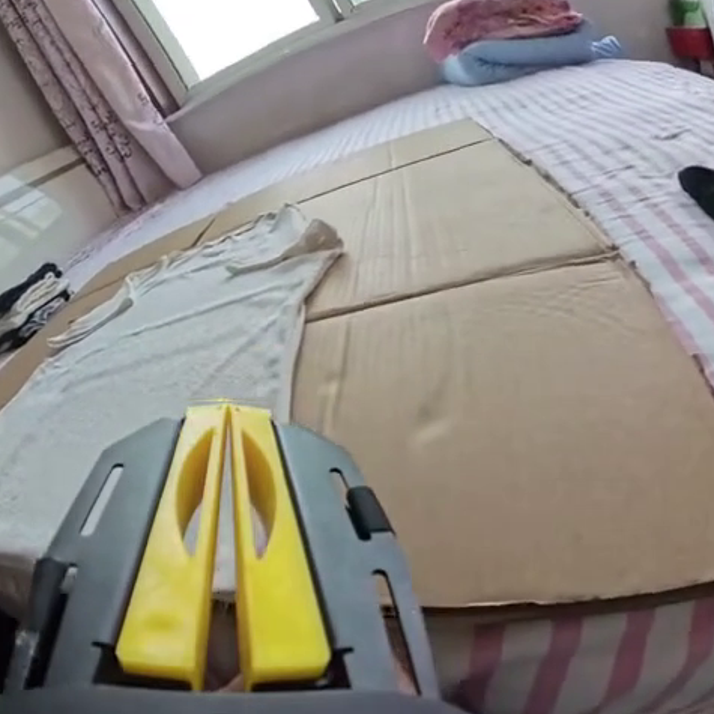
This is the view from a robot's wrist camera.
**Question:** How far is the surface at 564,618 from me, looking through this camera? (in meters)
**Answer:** ~0.196 m.

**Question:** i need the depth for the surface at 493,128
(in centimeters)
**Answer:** ~110.0 cm.

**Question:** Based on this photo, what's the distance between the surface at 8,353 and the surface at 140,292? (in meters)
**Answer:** ~0.779 m.

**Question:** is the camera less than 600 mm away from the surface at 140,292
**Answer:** No.

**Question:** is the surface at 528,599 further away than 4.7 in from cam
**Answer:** Yes.

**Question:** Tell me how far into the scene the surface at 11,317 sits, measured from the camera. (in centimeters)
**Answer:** ~117.4 cm.

